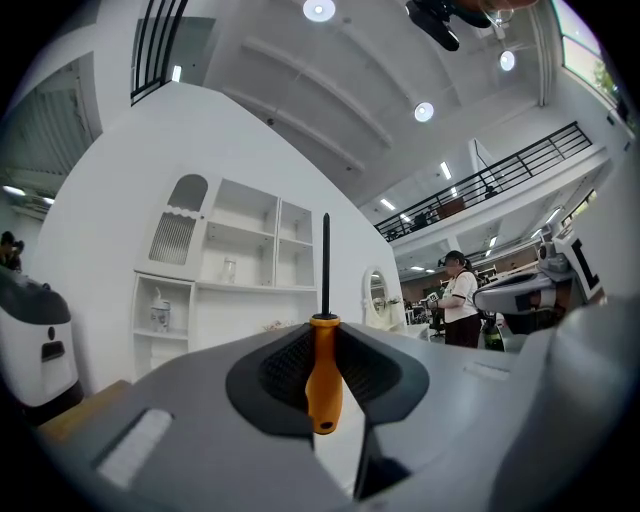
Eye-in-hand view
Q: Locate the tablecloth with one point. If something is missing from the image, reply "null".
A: null
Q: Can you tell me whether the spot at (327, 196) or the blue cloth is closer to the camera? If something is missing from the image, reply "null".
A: null
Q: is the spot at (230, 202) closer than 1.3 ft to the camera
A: no
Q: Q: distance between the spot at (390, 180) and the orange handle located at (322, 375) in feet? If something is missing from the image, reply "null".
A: 20.6
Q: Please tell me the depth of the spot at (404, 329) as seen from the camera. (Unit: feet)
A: 5.2
